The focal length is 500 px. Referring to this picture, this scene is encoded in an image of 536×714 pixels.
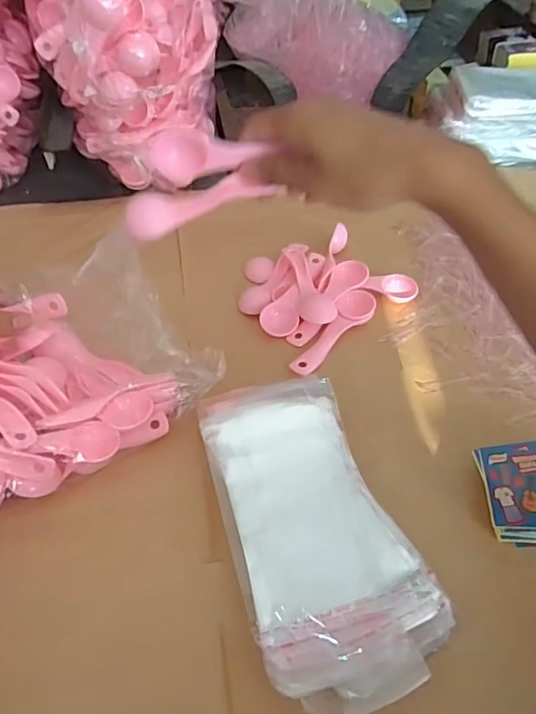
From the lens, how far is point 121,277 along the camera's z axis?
0.37 m

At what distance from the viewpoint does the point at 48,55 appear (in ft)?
1.66

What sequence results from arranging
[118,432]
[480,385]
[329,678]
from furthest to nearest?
[480,385]
[118,432]
[329,678]

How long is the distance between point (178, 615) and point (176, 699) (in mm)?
47

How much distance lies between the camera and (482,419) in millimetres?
418

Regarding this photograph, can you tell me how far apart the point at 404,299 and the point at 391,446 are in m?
0.16

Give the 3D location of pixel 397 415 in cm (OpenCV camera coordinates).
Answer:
(10.9, 4.9, 42.0)

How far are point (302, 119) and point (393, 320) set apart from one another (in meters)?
0.25

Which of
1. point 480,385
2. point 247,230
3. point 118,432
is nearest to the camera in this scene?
point 118,432

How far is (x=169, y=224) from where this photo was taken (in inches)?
13.63

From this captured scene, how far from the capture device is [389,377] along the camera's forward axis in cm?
44.5

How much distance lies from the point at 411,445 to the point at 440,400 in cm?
5.6

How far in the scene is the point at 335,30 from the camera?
1.972ft

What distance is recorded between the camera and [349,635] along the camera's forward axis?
28.1cm

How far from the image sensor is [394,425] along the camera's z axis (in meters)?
0.41

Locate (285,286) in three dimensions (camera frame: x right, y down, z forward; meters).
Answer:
(0.018, -0.069, 0.499)

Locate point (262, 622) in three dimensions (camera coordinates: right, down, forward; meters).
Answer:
(-0.003, 0.154, 0.292)

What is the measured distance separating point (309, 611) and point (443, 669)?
0.293 feet

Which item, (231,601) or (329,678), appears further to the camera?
(231,601)

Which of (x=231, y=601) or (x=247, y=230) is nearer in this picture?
(x=231, y=601)

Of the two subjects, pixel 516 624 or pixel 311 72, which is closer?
pixel 516 624

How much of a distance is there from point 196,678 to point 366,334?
0.31 meters

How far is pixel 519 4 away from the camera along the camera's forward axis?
2.566 feet
